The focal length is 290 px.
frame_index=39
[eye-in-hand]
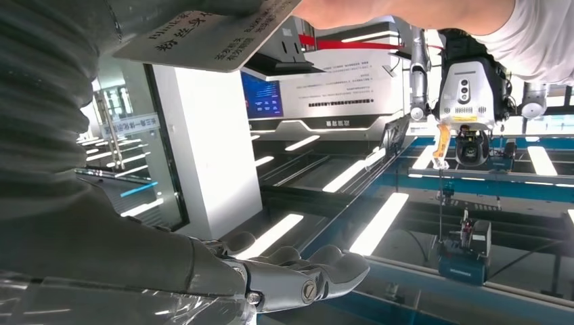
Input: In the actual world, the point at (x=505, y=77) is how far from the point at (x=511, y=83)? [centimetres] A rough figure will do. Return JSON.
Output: {"result_cm": 7}
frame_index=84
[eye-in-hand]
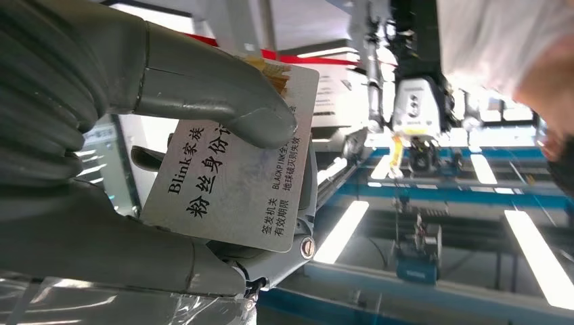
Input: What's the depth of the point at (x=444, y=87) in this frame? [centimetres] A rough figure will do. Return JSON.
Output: {"result_cm": 182}
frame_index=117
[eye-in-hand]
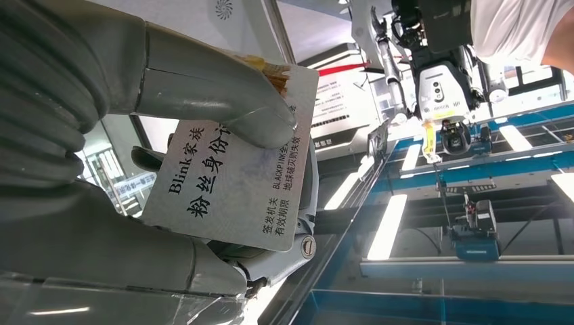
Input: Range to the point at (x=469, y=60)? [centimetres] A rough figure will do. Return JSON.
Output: {"result_cm": 191}
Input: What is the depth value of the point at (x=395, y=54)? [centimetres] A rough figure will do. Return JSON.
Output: {"result_cm": 218}
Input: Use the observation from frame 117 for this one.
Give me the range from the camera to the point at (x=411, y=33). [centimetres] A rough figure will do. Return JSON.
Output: {"result_cm": 192}
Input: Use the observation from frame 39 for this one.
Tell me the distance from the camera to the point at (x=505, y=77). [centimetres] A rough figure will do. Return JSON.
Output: {"result_cm": 165}
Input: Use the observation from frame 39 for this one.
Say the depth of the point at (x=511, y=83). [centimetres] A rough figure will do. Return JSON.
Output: {"result_cm": 168}
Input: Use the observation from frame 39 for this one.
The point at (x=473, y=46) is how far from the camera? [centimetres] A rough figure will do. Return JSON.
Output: {"result_cm": 161}
